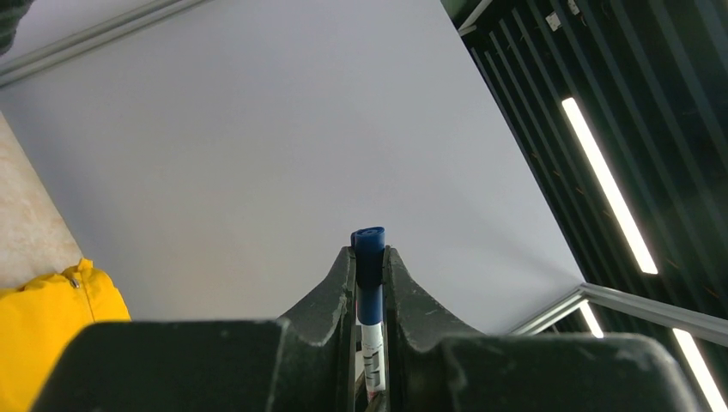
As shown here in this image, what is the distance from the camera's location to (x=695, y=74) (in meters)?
1.581

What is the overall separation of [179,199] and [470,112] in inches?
27.19

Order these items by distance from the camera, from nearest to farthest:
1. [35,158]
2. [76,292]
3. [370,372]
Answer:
[370,372], [76,292], [35,158]

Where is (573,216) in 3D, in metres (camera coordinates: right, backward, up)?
(1.550, -2.804, -0.080)

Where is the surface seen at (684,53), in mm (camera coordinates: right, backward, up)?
(1356, -1580, 658)

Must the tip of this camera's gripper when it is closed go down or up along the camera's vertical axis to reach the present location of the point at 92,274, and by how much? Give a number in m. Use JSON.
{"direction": "down", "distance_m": 0.090}

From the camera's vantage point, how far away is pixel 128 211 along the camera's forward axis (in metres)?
0.783

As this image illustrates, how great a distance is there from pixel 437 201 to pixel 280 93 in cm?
43.6

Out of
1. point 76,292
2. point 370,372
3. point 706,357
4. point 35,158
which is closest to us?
point 370,372

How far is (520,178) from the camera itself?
90.3 cm

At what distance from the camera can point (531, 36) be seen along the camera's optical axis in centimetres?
228.6

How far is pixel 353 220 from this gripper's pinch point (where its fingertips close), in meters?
0.699

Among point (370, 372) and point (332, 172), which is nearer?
point (370, 372)

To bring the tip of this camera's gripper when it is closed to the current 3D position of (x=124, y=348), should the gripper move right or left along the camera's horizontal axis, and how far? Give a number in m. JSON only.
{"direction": "left", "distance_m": 0.022}

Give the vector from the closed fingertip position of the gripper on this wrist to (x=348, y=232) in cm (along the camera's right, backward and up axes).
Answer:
(-4.8, -69.6, -4.0)

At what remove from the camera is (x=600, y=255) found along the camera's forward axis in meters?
2.727

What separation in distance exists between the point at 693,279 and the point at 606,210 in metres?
0.604

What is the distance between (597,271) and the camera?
283.3cm

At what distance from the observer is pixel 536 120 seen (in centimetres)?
261.0

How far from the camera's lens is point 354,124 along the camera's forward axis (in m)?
0.852

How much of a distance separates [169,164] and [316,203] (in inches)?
12.85

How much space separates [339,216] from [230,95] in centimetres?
36.0

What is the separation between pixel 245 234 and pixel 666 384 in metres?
0.840

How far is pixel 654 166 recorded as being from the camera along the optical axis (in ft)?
6.703

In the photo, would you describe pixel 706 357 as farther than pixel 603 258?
No

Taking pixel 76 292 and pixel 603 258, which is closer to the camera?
pixel 76 292

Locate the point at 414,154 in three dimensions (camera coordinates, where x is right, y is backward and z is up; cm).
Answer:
(10.3, -86.9, 12.2)
